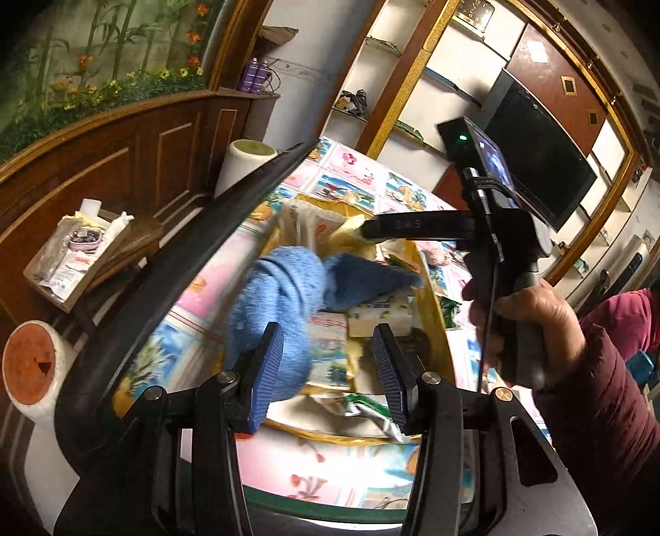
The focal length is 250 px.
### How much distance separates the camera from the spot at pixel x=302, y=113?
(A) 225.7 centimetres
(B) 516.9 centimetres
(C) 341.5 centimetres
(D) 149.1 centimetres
(D)

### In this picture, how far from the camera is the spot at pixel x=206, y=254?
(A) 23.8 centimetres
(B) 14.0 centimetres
(A)

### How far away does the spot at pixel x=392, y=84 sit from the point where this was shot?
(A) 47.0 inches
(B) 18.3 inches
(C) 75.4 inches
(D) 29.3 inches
(A)

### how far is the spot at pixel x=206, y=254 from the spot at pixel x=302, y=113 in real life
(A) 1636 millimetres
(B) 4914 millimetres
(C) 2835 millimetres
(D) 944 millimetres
(A)

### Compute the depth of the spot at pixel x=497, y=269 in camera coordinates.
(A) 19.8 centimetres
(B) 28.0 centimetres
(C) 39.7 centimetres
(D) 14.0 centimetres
(D)

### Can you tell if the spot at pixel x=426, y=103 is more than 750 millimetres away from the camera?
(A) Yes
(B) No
(A)

